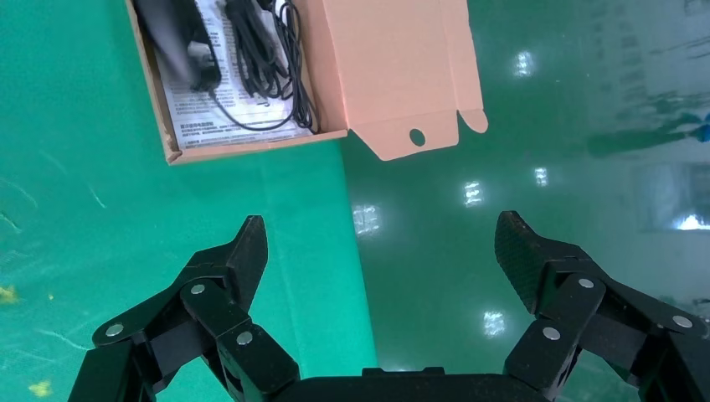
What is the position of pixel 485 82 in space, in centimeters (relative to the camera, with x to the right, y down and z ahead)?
(18.7, -18.0, 53.4)

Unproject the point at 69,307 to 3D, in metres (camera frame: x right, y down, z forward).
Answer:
(-0.234, 0.084, 0.294)

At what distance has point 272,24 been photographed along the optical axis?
1.312ft

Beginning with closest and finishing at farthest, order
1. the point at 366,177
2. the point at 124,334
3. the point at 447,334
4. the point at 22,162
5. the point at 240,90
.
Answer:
the point at 124,334 < the point at 22,162 < the point at 240,90 < the point at 366,177 < the point at 447,334

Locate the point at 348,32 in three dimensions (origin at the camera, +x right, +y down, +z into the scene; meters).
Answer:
(-0.009, -0.188, 0.395)

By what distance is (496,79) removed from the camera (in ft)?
1.790

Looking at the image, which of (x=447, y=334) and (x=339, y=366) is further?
(x=447, y=334)

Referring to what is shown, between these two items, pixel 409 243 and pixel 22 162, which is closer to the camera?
pixel 22 162

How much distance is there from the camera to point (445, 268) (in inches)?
22.65

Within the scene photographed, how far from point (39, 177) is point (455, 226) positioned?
510mm

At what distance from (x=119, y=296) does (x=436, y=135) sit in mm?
381

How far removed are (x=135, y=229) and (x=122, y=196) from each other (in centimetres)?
3.1

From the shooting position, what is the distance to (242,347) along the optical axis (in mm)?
79

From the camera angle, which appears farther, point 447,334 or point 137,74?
point 447,334

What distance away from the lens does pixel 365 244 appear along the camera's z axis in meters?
0.481

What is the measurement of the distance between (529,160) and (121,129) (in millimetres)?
568

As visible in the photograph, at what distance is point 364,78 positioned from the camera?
1.337ft

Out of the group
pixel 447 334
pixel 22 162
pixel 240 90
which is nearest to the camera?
pixel 22 162

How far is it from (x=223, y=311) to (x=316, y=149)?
36.1 centimetres

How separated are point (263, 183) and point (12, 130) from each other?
204mm

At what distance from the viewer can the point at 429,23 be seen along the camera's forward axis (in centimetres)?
45.0

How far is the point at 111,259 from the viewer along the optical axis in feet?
1.024

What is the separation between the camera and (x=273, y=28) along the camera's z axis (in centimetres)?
40.0
